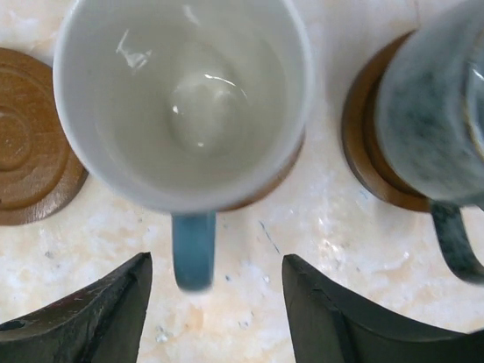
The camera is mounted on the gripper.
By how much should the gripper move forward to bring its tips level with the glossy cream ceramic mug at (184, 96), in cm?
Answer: Roughly 9.5 centimeters ahead of the tips.
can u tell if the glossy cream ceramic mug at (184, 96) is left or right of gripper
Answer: Going by the photo, left.
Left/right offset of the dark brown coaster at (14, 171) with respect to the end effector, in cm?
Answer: Should be 13.0 centimeters to the left.
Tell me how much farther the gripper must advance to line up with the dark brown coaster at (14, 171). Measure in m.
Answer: Roughly 0.079 meters.
